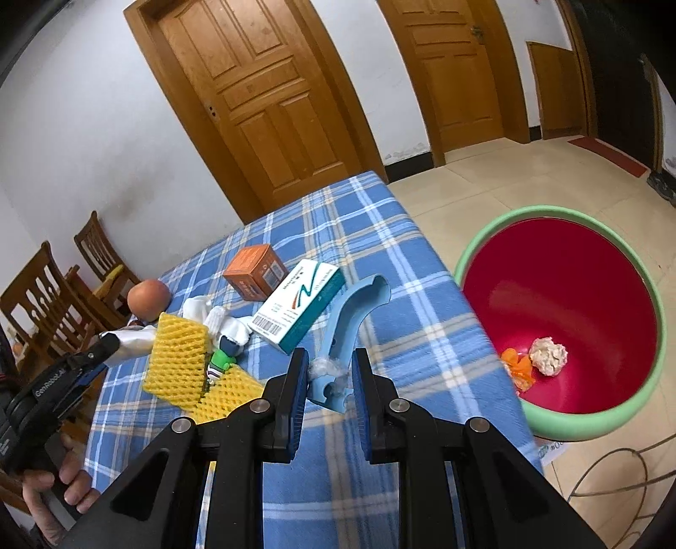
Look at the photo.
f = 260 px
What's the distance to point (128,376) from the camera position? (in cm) That's 28.8 cm.
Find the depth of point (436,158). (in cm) 150.0 cm from the camera.
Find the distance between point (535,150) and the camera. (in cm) Somewhere near 129.1 cm.
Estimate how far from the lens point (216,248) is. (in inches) Its depth is about 17.4 in.
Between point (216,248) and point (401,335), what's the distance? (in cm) Best guess: 38.4 cm.
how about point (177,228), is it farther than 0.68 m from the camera yep
